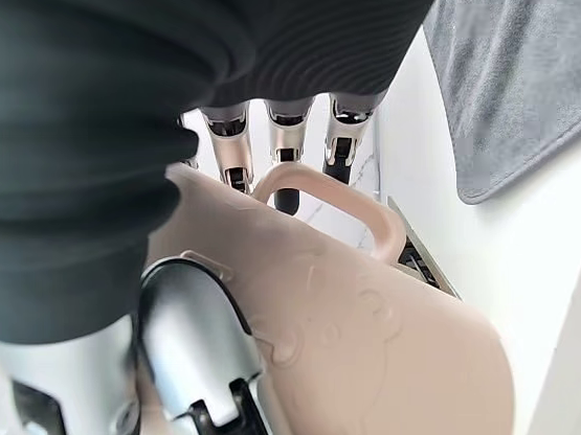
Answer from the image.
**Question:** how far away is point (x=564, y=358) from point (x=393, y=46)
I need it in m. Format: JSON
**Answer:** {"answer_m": 0.280}

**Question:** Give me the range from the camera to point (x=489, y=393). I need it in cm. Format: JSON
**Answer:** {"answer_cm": 11.1}

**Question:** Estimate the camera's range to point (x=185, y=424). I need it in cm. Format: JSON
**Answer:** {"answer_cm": 7.5}

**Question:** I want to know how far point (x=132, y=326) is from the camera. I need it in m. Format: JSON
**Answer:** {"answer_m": 0.072}

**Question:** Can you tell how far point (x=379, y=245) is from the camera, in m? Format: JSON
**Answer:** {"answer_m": 0.153}

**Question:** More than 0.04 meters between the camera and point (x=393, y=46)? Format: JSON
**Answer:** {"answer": true}

